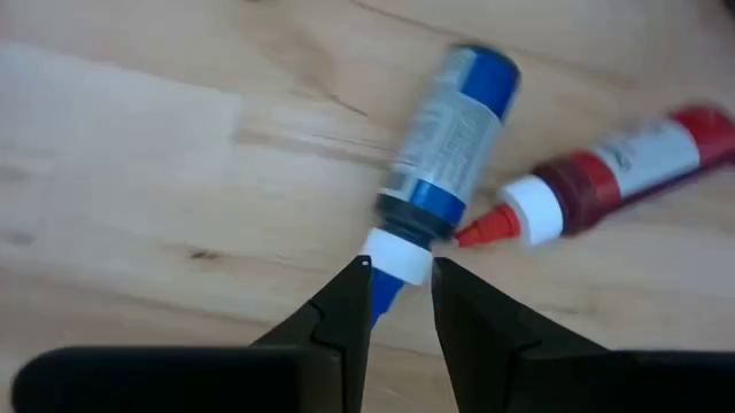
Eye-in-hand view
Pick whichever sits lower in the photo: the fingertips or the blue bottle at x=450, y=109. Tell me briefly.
The fingertips are lower in the photo.

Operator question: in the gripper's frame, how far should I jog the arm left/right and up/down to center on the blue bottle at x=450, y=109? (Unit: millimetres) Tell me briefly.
The gripper should go 21mm right and 41mm up.

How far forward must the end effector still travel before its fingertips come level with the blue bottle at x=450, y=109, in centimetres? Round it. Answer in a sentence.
Projected onto the approach axis, the distance from the fingertips to the blue bottle at x=450, y=109 comes to 5cm.

